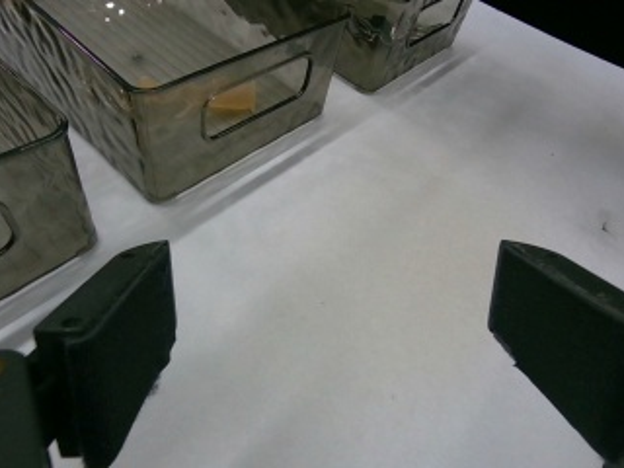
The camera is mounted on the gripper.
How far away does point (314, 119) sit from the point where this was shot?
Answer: about 309 mm
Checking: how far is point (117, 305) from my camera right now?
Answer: about 70 mm
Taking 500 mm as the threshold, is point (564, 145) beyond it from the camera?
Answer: no
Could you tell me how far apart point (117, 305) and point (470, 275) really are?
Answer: about 218 mm
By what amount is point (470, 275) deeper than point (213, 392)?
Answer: about 67 mm
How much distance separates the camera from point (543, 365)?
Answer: about 83 mm
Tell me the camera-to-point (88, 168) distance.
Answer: about 242 mm
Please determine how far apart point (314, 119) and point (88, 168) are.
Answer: about 156 mm
